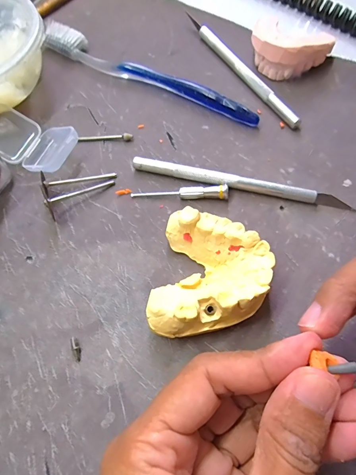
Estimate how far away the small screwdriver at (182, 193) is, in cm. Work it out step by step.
Edges: (130, 193), (228, 193)
Real size across the line of sight ≈ 6.1 cm
Size in the image = 228 − 130 = 98 px
Focal length ≈ 310 px
Distance = focal length × real size / size in the image = 310 × 6.1 / 98 = 19.3 cm
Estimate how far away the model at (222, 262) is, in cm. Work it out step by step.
Edges: (211, 213), (180, 337)
Real size across the line of sight ≈ 6.8 cm
Size in the image = √((211 − 180)² + (337 − 213)²) = 128 px
Distance = focal length × real size / size in the image = 310 × 6.8 / 128 = 16.5 cm
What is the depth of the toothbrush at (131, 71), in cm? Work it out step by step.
Edges: (44, 30), (258, 126)
Real size across the line of sight ≈ 17.5 cm
Size in the image = √((258 − 44)² + (126 − 30)²) = 235 px
Distance = focal length × real size / size in the image = 310 × 17.5 / 235 = 23.1 cm
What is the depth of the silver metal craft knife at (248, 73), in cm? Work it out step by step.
Edges: (186, 13), (299, 127)
Real size across the line of sight ≈ 12.2 cm
Size in the image = √((299 − 186)² + (127 − 13)²) = 161 px
Distance = focal length × real size / size in the image = 310 × 12.2 / 161 = 23.5 cm
